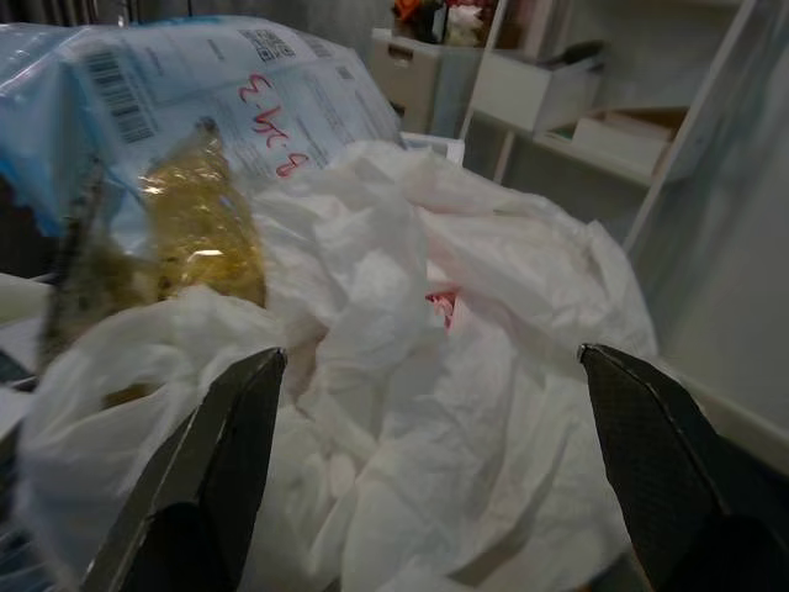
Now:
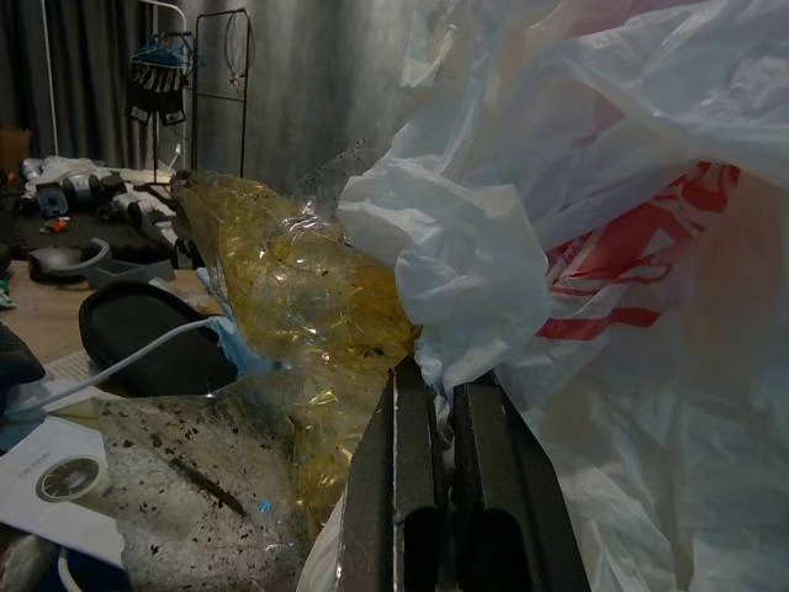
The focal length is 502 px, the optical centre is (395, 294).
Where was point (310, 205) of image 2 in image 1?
moved
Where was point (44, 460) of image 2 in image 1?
out of view
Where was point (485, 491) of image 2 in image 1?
on the gripper
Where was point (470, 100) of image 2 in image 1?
moved
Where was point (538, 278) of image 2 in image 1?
moved
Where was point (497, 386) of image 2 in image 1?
on the gripper
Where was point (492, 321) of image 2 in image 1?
moved
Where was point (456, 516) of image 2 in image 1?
on the gripper
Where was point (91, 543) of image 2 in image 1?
out of view
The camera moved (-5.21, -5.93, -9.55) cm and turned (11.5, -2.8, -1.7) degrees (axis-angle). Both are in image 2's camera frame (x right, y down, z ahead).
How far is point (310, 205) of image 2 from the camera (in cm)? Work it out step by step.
Same point in image 1: it moved, so can't triangulate
Depth by eye ≈ 13.7 cm
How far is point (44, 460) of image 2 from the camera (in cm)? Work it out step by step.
Same point in image 1: out of view, so can't triangulate
Depth by eye ≈ 24.7 cm
